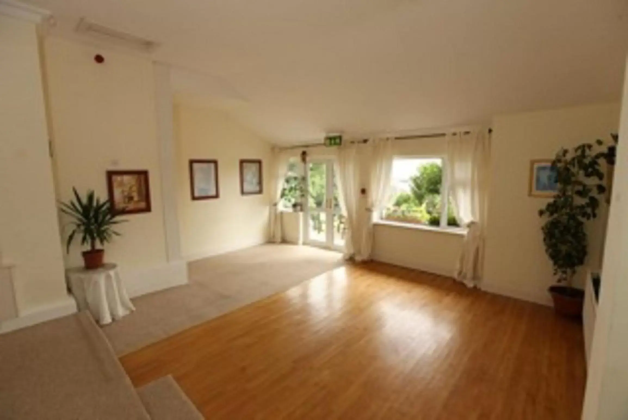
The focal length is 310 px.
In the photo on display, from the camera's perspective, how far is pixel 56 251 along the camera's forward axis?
295 centimetres

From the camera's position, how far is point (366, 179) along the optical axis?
552 cm

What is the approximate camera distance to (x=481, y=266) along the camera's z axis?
424 cm

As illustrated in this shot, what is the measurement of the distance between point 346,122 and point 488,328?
3.46 meters

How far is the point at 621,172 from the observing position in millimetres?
1266

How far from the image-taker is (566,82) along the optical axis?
299cm

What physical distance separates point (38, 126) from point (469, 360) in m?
4.31

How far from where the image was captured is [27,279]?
111 inches

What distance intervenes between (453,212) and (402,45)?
269 centimetres

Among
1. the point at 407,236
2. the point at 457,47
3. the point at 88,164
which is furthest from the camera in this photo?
the point at 407,236

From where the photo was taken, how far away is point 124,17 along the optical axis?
2.72 m

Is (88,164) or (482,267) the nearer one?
(88,164)

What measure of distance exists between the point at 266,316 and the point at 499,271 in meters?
3.06

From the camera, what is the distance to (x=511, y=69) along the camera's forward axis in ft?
9.70

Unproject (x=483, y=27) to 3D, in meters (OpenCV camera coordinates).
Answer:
(1.38, -1.49, 2.51)

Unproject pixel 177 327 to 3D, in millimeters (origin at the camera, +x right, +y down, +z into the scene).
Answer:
(-1418, 1217, 3180)

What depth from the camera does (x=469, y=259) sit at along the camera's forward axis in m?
4.30

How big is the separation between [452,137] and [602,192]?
1.80 metres

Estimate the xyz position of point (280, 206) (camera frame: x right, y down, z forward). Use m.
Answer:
(-0.76, -0.08, 7.04)

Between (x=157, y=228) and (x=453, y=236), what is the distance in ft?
13.8

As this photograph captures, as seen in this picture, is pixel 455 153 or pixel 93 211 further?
pixel 455 153

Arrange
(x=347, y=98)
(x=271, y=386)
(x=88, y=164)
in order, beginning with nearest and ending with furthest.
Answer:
(x=271, y=386) → (x=88, y=164) → (x=347, y=98)

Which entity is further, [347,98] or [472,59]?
[347,98]
